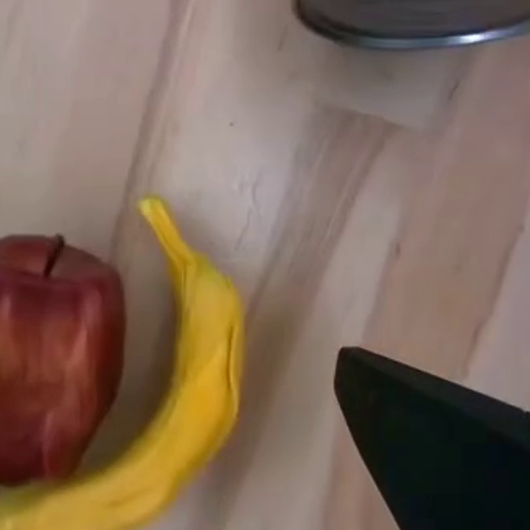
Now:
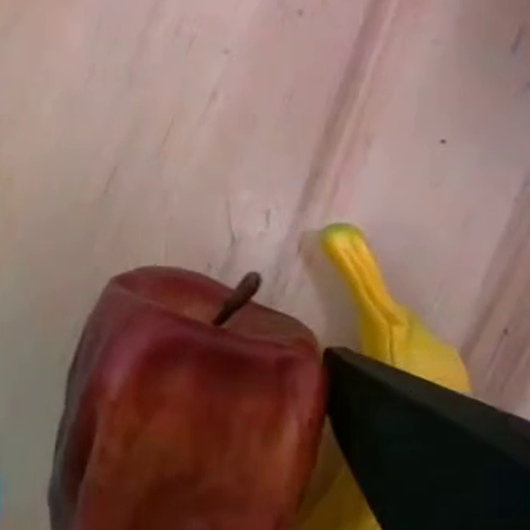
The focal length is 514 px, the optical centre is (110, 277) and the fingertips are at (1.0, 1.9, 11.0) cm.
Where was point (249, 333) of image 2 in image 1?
[58, 277]
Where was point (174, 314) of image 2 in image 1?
[12, 268]
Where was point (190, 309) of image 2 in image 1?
[29, 263]
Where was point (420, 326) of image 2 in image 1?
[206, 264]
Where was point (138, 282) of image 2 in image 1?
out of view
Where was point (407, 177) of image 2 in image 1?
[207, 154]
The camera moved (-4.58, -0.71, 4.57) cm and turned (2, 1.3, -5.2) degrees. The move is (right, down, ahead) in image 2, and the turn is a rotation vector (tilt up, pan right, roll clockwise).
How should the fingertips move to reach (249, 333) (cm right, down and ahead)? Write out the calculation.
In image 1: (58, 277)
Lens distortion: small
Without the rotation = (58, 277) rotated by (-2, -1.3, 5.2) degrees = (46, 290)
Shift in x = 46 − 249 = -203 px
Pixels from centre = 46 − 110 = -64 px
Depth = (focal length × move right − pixels from centre × move ahead) / shift = (514 × (-4.58) − (-64) × 4.57) / (-203) = (-2354.12 − (-292.48)) / (-203) = -2061.64 / (-203) = 10.2 cm
Right of the camera = (x − centre x) × depth / focal length = (249 − 110) × 10.2 / 514 = 2.8 cm
Down from the camera = (y − centre y) × depth / focal length = (333 − 277) × 10.2 / 514 = 1.1 cm
From the fingertips = (right, down, depth) − fingertips = (2.8, 1.1, 10.2) − (1.0, 1.9, 11.0) = (1.8, -0.8, -0.8) cm
Between the fingers? maybe
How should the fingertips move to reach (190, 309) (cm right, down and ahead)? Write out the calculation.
In image 1: (29, 263)
Lens distortion: small
Without the rotation = (29, 263) rotated by (-2, -1.3, 5.2) degrees = (18, 273)
Shift in x = 18 − 190 = -172 px
Pixels from centre = 18 − 110 = -92 px
Depth = (focal length × move right − pixels from centre × move ahead) / shift = (514 × (-4.58) − (-92) × 4.57) / (-172) = (-2354.12 − (-420.44)) / (-172) = -1933.68 / (-172) = 11.2 cm
Right of the camera = (x − centre x) × depth / focal length = (190 − 110) × 11.2 / 514 = 1.7 cm
Down from the camera = (y − centre y) × depth / focal length = (309 − 277) × 11.2 / 514 = 0.7 cm
From the fingertips = (right, down, depth) − fingertips = (1.7, 0.7, 11.2) − (1.0, 1.9, 11.0) = (0.7, -1.2, 0.2) cm
Between the fingers? maybe
